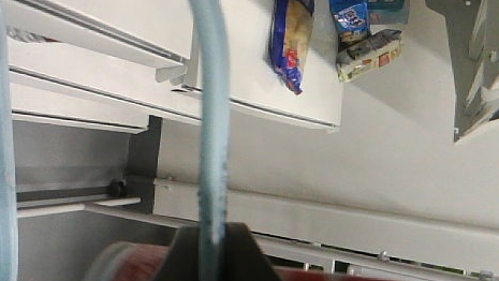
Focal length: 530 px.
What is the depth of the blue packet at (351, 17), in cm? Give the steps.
Actual size: about 7.4 cm
Opposite edges: (334, 19), (367, 17)
Apparent size = sqrt((367 - 334)^2 + (19 - 17)^2) = 33 px
Distance = focal length * actual size / apparent size = 530 * 7.4 / 33 = 118.8 cm
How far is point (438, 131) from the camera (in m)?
1.401
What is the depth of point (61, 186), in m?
1.500
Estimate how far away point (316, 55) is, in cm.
102.9
